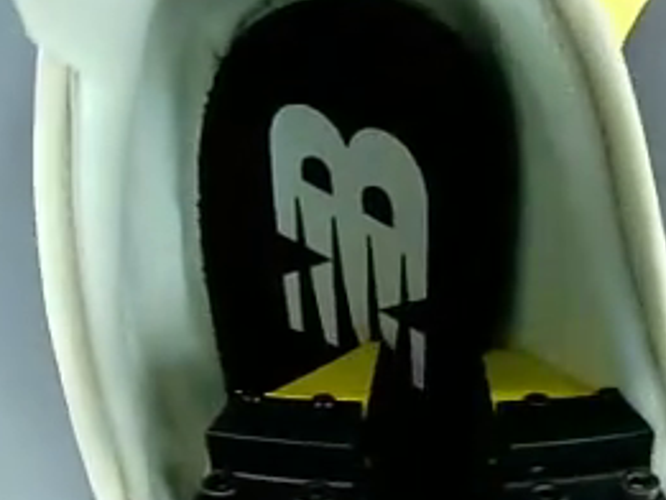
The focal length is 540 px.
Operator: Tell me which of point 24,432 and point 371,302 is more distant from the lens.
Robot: Point 24,432 is the farther one.
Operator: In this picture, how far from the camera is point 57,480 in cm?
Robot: It's roughly 17.0 centimetres from the lens.
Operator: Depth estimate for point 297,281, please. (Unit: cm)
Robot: It's about 11.6 centimetres away.
